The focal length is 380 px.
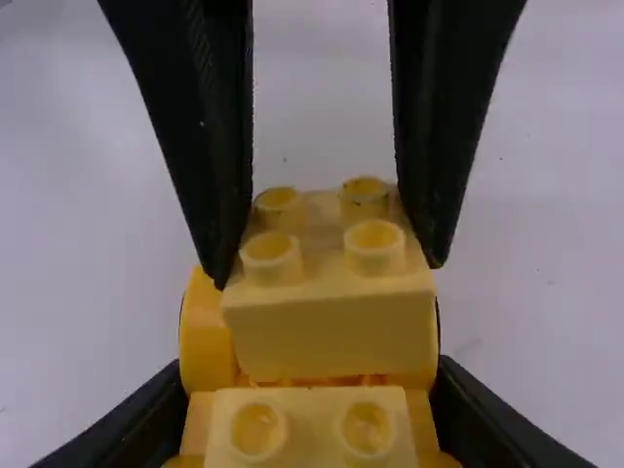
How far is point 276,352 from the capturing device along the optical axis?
0.06m

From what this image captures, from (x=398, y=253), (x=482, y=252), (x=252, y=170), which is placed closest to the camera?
(x=398, y=253)

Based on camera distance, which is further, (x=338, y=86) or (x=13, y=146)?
(x=338, y=86)

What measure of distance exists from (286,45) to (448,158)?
22.6 centimetres

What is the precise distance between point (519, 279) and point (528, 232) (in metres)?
0.02

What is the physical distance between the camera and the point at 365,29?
0.27 m

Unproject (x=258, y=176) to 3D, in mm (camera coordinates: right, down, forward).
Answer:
(-23, -26, 162)

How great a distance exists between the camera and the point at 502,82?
0.711 feet

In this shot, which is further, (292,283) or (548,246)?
(548,246)

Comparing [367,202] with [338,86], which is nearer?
[367,202]

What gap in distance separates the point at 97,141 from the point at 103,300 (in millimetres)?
93

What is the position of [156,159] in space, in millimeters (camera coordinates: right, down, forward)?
(-70, -35, 169)

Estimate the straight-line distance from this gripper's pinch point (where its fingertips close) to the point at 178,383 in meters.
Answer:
0.03

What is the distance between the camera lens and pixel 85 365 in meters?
0.11

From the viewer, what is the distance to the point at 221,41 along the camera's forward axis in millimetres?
74

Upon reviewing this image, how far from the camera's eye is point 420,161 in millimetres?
59

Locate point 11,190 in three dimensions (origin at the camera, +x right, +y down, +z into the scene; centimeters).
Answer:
(-12.4, -2.0, 15.6)

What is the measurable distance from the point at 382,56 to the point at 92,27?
202 mm

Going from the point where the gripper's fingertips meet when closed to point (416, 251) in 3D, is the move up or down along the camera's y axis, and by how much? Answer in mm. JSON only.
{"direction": "up", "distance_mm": 33}

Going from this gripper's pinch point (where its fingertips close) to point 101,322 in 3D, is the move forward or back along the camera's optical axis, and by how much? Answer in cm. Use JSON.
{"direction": "forward", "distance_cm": 2.2}

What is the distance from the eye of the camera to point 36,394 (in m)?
0.10

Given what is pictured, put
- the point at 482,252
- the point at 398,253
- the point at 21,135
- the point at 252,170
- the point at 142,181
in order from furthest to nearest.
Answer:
the point at 21,135
the point at 142,181
the point at 482,252
the point at 252,170
the point at 398,253

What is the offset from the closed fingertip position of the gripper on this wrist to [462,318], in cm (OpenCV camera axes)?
(4.6, -1.0, 2.3)

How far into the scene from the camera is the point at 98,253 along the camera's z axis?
0.14 metres

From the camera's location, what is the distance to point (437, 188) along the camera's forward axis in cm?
5.8

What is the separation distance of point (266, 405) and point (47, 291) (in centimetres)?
10.3
